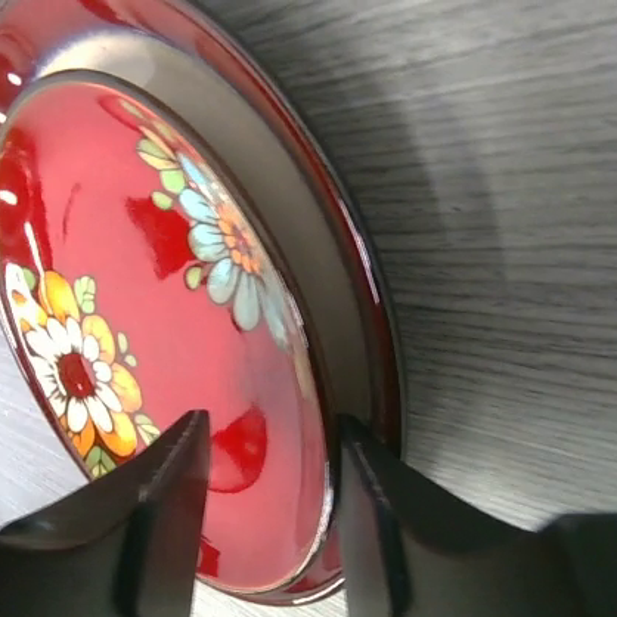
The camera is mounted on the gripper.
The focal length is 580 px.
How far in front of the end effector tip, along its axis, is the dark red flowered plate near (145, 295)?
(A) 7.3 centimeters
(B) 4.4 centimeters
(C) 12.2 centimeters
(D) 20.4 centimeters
B
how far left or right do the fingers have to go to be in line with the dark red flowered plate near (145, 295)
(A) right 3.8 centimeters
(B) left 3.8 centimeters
B
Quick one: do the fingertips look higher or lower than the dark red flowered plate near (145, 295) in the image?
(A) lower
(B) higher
A
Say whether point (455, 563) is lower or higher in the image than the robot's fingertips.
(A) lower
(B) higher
A
